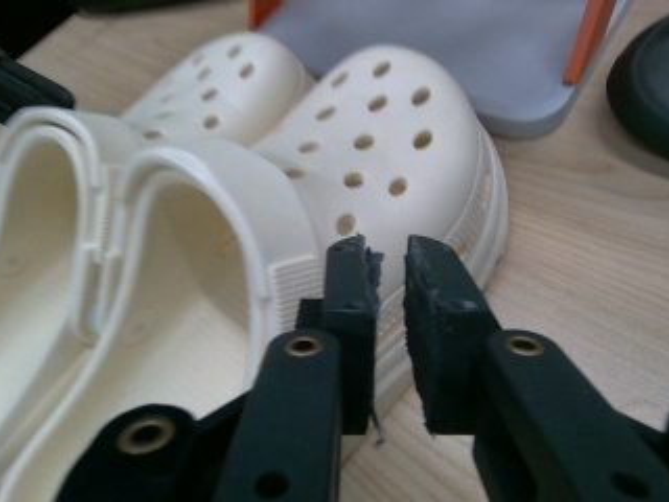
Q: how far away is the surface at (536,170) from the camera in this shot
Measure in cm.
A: 22 cm
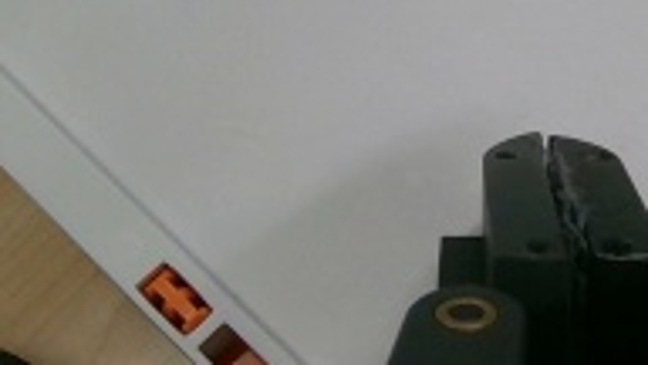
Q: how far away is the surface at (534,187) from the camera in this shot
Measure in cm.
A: 8 cm
